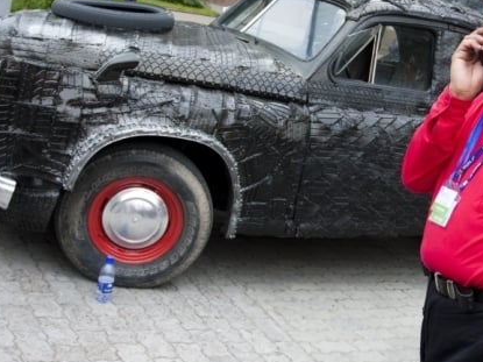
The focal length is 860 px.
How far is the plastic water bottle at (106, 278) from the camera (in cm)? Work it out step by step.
Endpoints: (108, 255), (104, 302)
Real span ≈ 27.1 cm
Span in pixels = sqrt((108 - 104)^2 + (302 - 255)^2) = 47 px
Depth = focal length * real span / span in pixels = 860 * 27.1 / 47 = 495.9 cm
